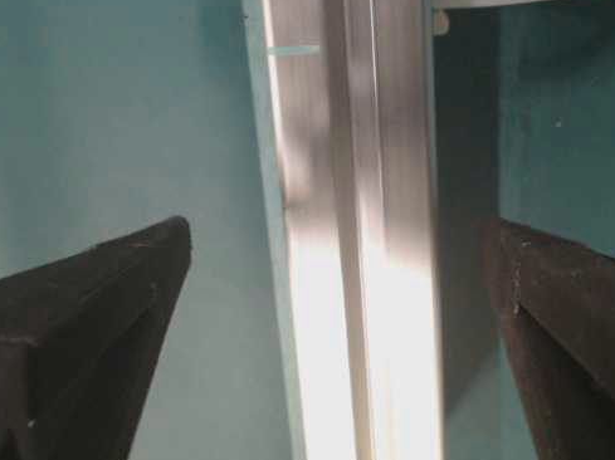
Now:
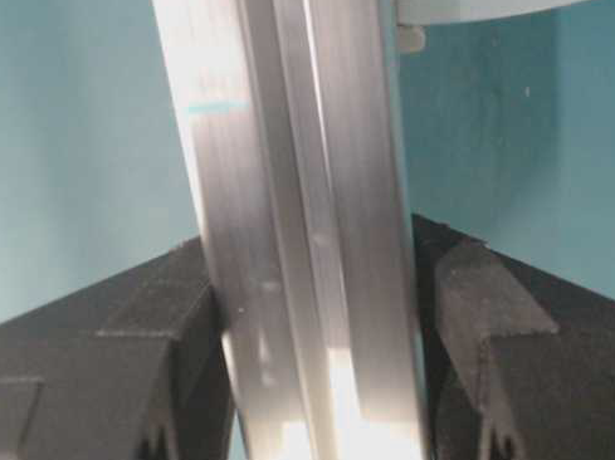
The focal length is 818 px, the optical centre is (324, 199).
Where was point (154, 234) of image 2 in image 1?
hidden
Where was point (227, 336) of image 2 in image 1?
moved
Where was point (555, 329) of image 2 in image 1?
on the gripper
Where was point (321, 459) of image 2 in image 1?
out of view
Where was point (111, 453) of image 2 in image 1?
on the gripper
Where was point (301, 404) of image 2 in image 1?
out of view
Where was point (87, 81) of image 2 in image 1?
[42, 114]
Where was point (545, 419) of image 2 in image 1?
on the gripper
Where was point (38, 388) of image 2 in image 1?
on the gripper
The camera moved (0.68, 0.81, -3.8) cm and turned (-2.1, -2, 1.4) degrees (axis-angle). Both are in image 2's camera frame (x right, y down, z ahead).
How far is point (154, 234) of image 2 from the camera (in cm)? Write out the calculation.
In image 1: hidden, so can't triangulate
Depth by eye ≈ 27.3 cm
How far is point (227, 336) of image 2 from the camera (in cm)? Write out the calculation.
In image 1: it moved, so can't triangulate
Depth by eye ≈ 12.6 cm
